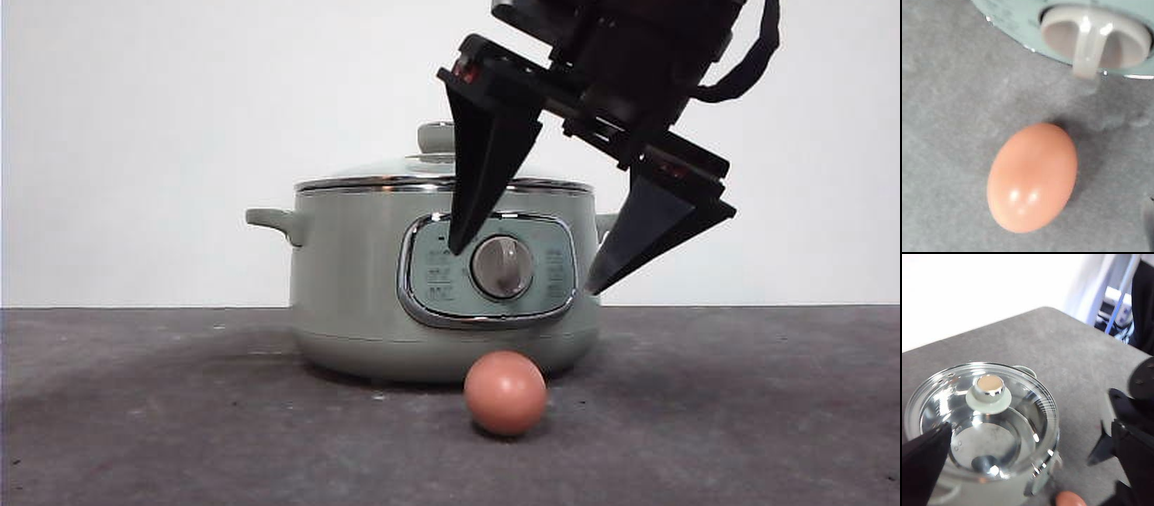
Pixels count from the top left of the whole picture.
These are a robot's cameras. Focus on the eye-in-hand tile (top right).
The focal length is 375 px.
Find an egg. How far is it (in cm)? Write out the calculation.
Pixel: (1032, 179)
Opposite edges: (1006, 229), (1058, 126)
Apparent size = sqrt((1058 - 1006)^2 + (229 - 126)^2) = 115 px
Actual size: about 5.8 cm
Depth = focal length * actual size / apparent size = 375 * 5.8 / 115 = 18.9 cm
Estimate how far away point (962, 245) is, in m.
0.222
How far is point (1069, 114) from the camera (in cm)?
21.6
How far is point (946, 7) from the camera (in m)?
0.240
